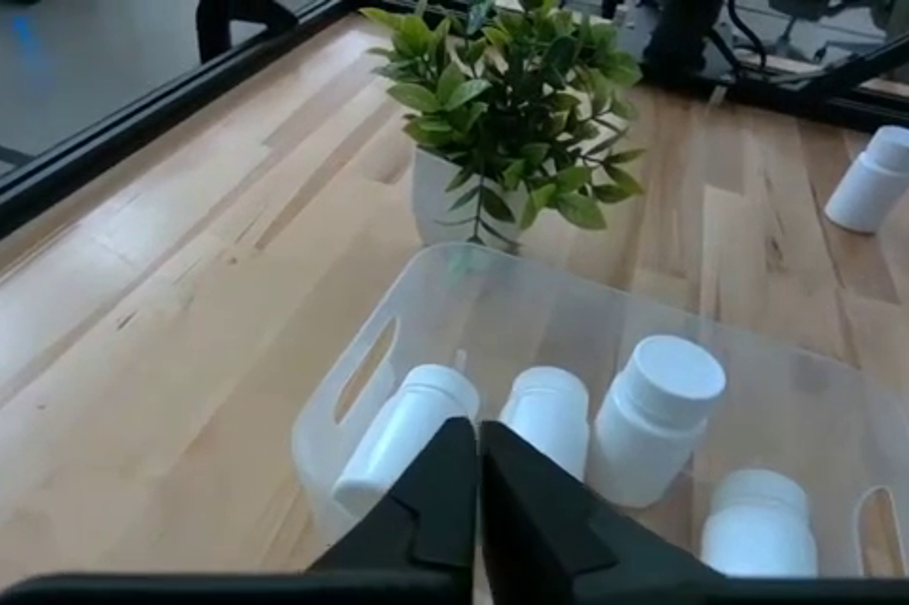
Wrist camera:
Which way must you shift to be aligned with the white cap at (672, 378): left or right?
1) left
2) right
2
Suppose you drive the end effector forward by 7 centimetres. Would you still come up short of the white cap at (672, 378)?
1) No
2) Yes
2
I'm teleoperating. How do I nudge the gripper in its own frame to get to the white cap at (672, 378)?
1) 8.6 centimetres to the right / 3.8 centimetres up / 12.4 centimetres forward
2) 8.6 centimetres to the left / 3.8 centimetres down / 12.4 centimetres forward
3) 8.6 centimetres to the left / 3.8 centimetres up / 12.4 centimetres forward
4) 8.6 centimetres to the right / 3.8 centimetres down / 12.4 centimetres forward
4
